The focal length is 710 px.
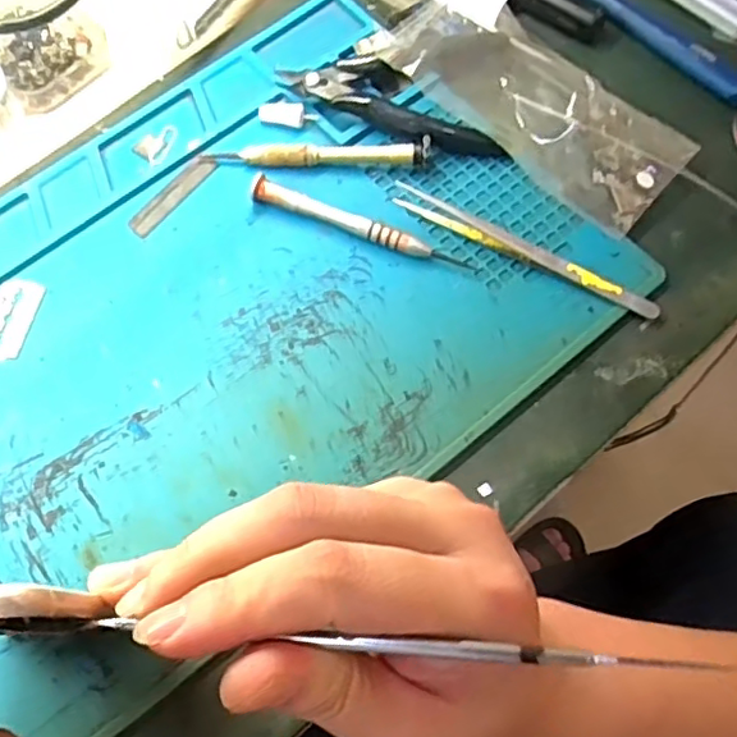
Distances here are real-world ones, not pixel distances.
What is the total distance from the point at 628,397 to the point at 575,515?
2.551ft

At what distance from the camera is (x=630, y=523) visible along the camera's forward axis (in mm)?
985

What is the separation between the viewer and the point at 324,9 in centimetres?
42.3

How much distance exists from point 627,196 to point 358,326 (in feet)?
0.487

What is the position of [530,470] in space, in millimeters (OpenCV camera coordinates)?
(70, 45, 315)

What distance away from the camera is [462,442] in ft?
1.043

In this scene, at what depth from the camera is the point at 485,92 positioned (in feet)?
1.292

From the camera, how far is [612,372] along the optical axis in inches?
13.29

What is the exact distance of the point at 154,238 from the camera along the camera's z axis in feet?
1.177

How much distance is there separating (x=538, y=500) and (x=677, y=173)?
183mm

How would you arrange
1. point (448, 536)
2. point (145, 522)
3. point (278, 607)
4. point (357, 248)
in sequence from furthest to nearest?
point (357, 248) > point (145, 522) > point (448, 536) > point (278, 607)

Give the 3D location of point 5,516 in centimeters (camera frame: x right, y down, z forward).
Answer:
(-15.8, 6.4, 29.4)

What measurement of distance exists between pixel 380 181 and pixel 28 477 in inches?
8.81

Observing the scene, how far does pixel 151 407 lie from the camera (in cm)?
31.9

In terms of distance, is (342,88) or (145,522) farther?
(342,88)

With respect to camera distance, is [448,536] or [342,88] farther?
[342,88]

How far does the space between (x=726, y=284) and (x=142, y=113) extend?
0.305 meters

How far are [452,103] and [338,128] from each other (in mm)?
60

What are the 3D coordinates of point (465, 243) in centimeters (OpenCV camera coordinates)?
(4.6, -5.9, 36.4)

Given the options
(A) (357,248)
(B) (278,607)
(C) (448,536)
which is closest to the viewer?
(B) (278,607)

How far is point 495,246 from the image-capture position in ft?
1.186

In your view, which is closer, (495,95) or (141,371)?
(141,371)

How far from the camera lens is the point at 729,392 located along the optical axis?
142.2 cm
